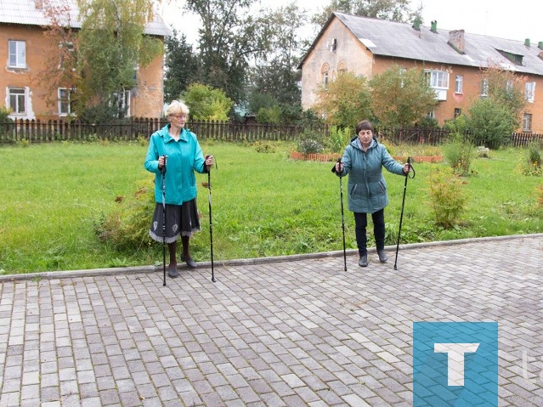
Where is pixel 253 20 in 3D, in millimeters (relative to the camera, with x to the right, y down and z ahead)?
(-1606, -16528, 56082)

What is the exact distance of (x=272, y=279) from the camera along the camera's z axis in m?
6.95

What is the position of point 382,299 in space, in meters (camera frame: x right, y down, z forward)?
(1.12, 0.96, 6.19)

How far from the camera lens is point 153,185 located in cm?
759

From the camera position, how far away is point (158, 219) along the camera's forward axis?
698cm

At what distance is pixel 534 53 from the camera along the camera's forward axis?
177ft

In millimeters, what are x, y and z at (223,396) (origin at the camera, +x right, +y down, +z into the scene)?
(-313, 1249, 4020)

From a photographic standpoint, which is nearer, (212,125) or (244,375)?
(244,375)

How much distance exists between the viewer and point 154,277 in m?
6.97

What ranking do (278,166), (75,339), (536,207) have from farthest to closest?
(278,166), (536,207), (75,339)

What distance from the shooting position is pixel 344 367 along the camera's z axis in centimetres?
450

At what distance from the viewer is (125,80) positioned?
110 ft

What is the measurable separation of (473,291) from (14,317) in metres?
4.52

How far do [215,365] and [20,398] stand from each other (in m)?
1.30

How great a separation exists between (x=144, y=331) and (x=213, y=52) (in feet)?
173

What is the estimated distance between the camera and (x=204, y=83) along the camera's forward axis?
54.3 meters

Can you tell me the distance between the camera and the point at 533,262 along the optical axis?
7906 millimetres

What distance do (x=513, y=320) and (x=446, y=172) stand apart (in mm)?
4731

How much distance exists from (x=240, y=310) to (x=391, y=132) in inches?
939

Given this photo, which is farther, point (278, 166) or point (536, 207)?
point (278, 166)

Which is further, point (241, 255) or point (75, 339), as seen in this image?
point (241, 255)

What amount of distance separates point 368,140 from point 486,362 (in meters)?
3.49

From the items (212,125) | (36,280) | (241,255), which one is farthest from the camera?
(212,125)
